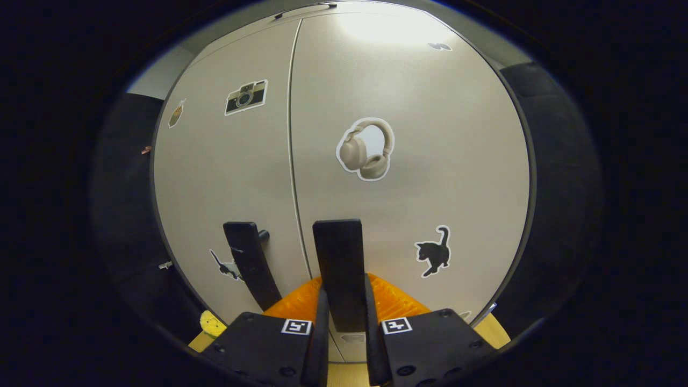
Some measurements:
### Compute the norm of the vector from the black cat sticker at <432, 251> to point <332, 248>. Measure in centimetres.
around 10 cm

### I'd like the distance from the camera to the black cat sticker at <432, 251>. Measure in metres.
around 0.14 m

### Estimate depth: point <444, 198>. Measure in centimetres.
around 13 cm

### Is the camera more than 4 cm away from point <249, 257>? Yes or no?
yes

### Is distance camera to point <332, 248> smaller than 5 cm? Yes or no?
no

